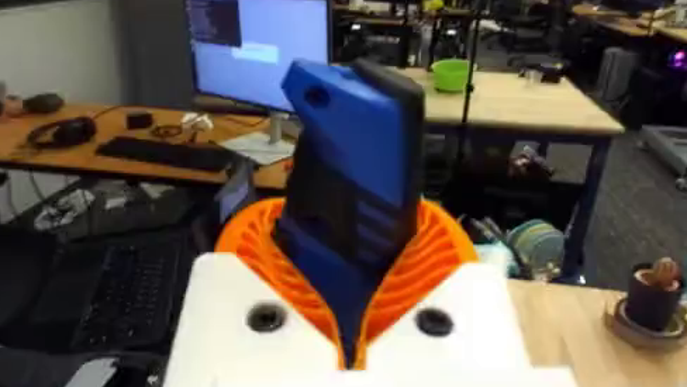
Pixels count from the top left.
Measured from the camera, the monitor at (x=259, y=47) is one hundred fifty-one centimetres away.
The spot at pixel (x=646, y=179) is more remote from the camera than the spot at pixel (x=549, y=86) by eighty centimetres.
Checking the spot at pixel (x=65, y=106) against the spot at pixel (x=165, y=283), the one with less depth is the spot at pixel (x=165, y=283).
